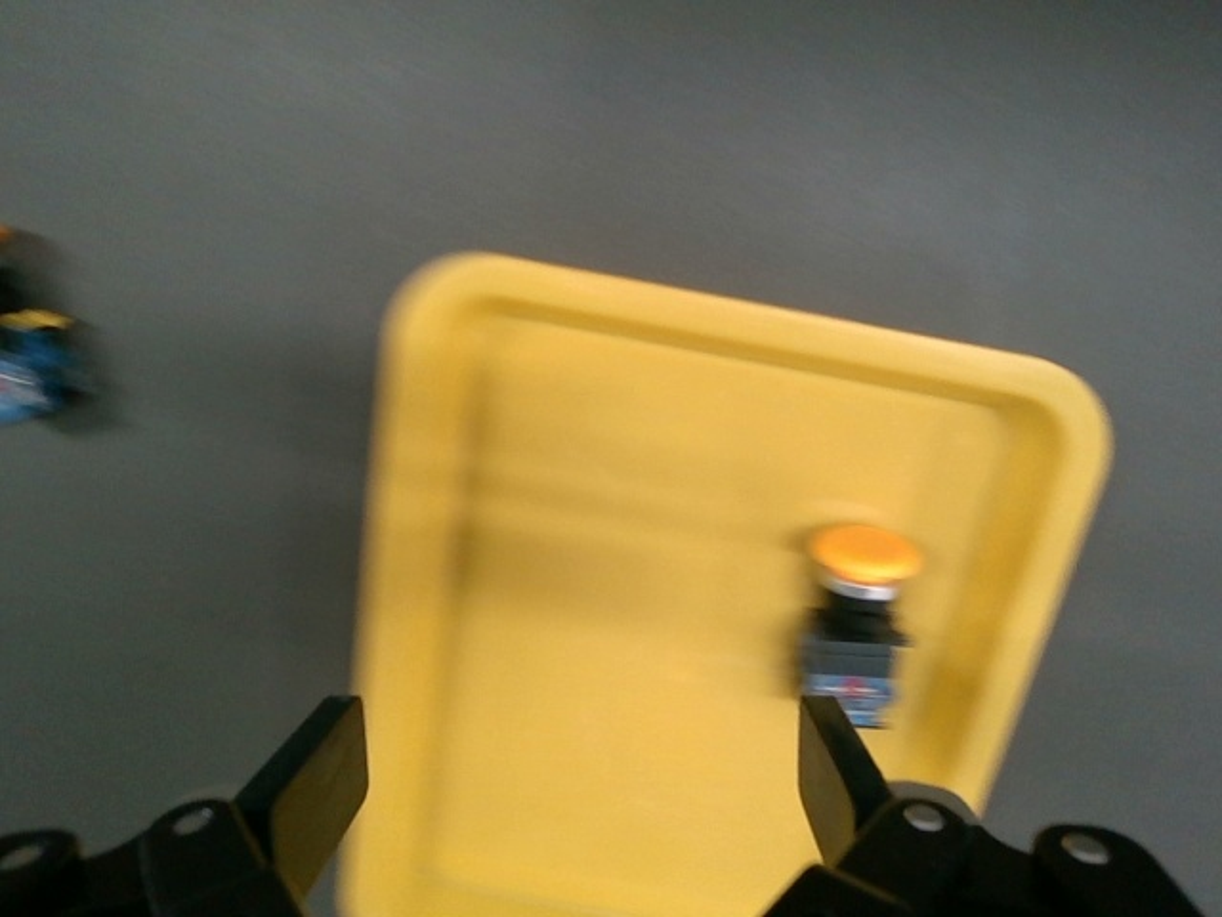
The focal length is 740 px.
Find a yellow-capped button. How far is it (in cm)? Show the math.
Position in the image: (867, 554)
Opposite edges: (810, 554), (921, 554)
Apparent size = 921 − 810 = 111 px
Real size ≈ 4.3 cm
Distance = focal length × real size / apparent size = 740 × 4.3 / 111 = 28.7 cm
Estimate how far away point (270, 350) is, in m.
0.309
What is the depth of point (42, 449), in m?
0.329
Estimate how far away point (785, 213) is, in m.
0.280
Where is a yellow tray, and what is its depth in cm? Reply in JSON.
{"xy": [613, 457], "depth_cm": 30.8}
